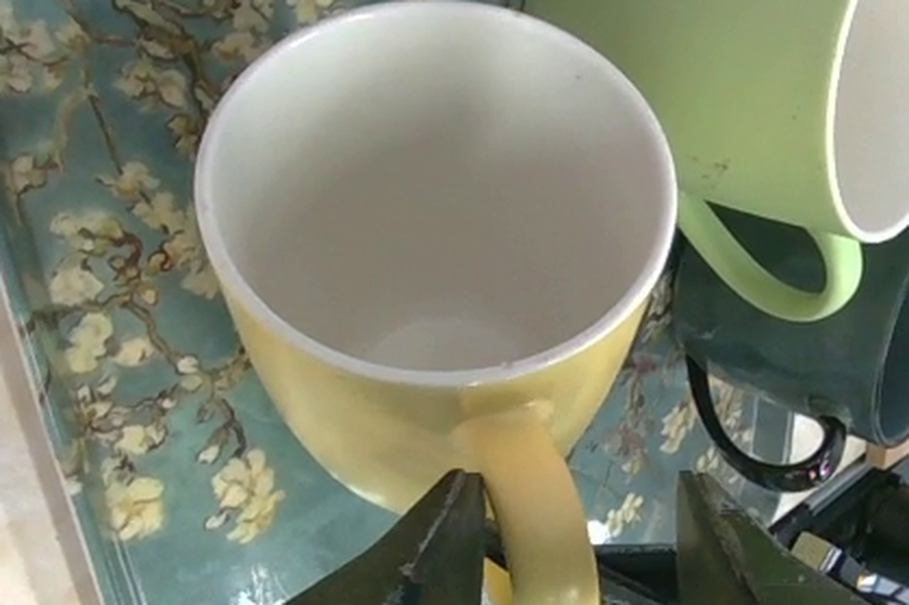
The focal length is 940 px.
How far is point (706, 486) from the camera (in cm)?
13.8
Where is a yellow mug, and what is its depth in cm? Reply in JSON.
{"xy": [432, 170], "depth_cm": 18.7}
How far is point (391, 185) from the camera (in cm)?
18.7
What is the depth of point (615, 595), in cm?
16.4
